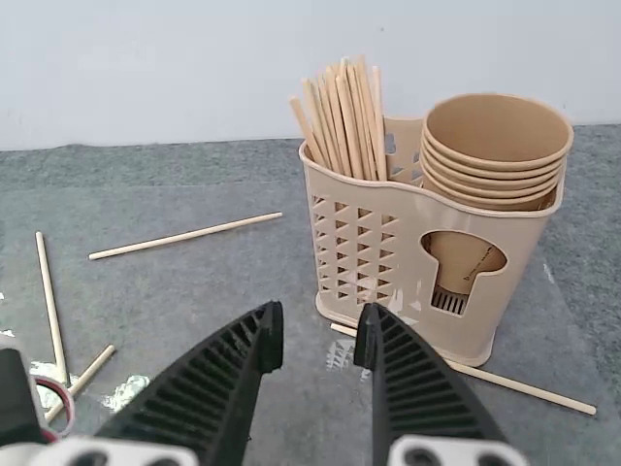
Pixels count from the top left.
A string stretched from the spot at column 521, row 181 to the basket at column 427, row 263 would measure 8 cm.
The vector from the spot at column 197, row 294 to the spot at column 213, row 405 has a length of 31 cm.
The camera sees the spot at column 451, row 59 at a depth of 49 cm.
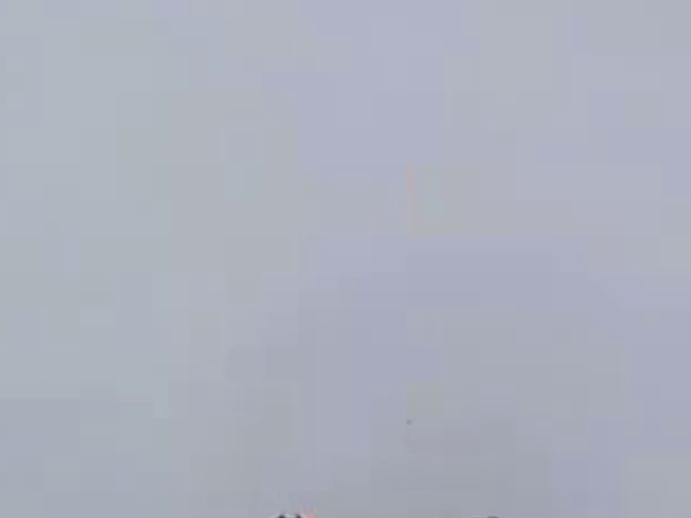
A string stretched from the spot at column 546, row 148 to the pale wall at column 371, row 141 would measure 6 cm.
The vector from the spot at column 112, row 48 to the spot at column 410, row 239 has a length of 12 cm.
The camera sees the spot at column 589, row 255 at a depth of 38 cm.
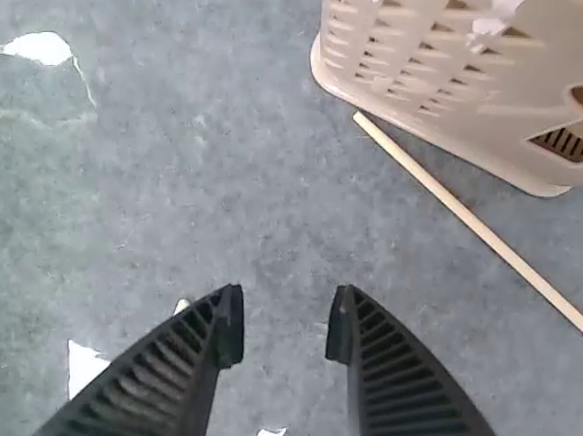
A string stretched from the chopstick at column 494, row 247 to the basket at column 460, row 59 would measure 13 cm.
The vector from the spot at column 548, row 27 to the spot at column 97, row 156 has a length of 21 cm.
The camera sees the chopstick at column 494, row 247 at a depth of 25 cm.
